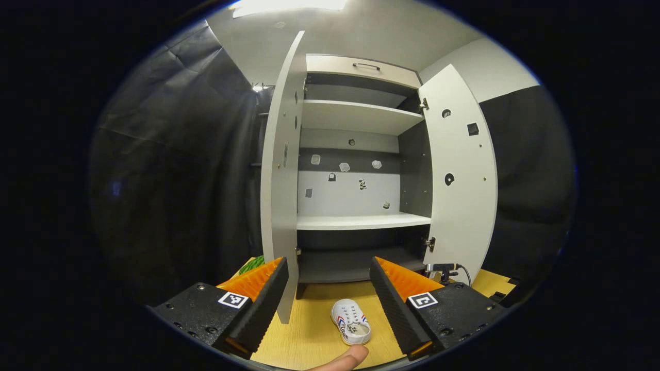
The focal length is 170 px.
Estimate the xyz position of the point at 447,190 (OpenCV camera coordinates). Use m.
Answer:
(0.366, 0.010, 0.417)

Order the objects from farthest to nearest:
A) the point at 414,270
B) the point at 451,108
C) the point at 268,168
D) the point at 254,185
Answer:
the point at 254,185 > the point at 414,270 > the point at 451,108 > the point at 268,168

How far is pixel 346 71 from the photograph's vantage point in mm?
477

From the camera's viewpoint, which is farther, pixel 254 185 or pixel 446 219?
pixel 254 185

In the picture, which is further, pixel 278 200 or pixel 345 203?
pixel 345 203

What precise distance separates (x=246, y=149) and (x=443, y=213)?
1048mm

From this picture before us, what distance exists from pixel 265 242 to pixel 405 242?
0.64 m

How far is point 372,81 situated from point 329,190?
57.3 cm

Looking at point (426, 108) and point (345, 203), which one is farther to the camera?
point (345, 203)

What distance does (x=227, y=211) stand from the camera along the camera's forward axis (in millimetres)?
729

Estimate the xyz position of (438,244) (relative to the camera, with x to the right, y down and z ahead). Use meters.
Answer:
(0.356, 0.208, 0.421)

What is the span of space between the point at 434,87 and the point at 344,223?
2.121 feet

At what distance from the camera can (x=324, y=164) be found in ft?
2.39

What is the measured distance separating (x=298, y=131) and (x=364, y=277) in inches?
20.15

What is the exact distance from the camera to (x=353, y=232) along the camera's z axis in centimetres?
71.0

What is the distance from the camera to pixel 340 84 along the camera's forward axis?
56.0 centimetres

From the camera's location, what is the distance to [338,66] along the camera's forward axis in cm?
47.4

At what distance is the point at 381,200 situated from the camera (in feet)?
2.49

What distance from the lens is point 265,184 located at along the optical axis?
0.20 meters

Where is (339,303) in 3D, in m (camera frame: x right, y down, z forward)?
(0.030, 0.409, 0.393)

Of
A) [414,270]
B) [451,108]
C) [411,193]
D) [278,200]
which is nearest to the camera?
[278,200]

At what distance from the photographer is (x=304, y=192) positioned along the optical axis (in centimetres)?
71.8

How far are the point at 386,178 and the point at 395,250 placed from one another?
1.255ft
